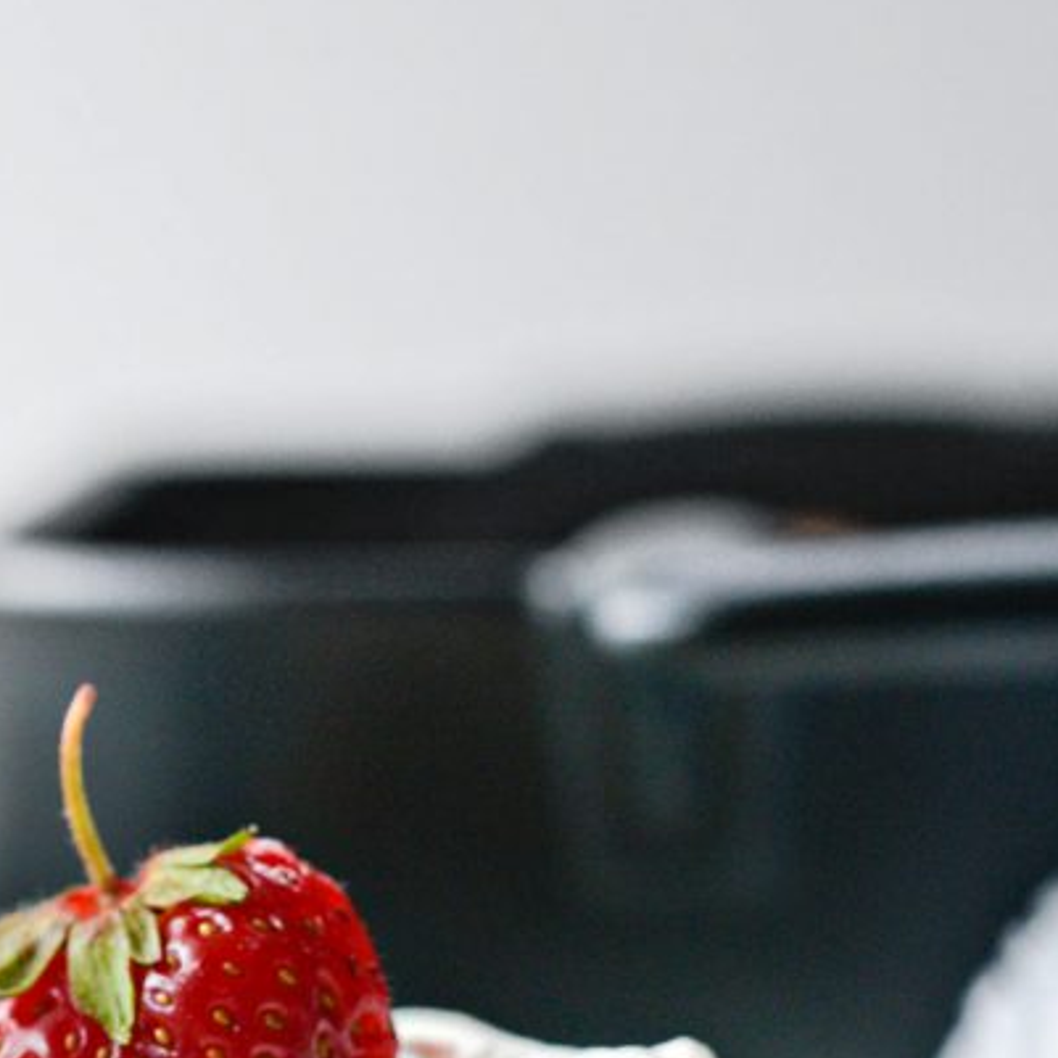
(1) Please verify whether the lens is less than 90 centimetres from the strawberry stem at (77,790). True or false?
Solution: true
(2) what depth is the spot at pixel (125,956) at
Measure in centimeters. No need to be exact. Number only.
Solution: 40
